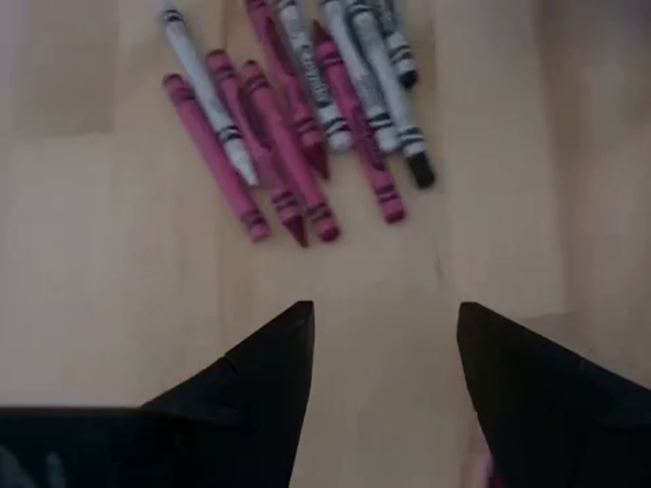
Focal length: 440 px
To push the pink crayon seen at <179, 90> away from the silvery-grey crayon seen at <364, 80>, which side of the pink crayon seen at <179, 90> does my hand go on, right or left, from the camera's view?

right

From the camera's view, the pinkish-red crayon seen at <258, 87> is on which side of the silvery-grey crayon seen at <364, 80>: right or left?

left

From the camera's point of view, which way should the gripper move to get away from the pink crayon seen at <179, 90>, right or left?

right

